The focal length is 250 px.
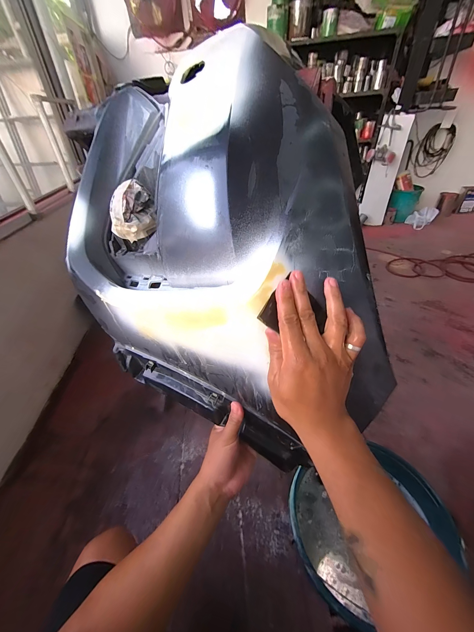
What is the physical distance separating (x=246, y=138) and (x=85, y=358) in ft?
4.877

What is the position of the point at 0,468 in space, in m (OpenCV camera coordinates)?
(-0.925, 0.595, 0.981)

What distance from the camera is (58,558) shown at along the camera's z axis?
79.1 centimetres

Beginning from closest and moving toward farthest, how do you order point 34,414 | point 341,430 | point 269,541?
1. point 341,430
2. point 269,541
3. point 34,414

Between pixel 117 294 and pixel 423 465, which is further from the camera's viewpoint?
pixel 423 465

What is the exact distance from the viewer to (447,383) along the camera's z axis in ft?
3.533

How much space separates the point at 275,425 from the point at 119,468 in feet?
2.873

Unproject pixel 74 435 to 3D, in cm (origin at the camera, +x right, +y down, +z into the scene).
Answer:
(-74.3, 54.5, 115.0)

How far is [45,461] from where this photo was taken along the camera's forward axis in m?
1.062

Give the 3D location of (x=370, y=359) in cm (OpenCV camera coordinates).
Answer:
(18.4, 6.0, 34.6)

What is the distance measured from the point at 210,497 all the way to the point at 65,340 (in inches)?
52.39

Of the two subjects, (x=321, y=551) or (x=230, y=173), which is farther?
(x=321, y=551)

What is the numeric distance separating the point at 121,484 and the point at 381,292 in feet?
5.713

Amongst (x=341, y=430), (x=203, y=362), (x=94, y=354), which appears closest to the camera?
(x=341, y=430)

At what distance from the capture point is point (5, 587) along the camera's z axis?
2.561 feet

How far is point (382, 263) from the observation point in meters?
1.954

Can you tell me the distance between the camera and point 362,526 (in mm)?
239

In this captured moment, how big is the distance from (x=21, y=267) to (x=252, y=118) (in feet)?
3.938

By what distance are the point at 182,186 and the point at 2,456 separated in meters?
1.302

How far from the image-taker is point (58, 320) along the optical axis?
1.285 m

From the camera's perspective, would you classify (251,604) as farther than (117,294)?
Yes

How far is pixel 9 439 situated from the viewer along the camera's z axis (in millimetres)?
1025

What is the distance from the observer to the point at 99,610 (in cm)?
29.6
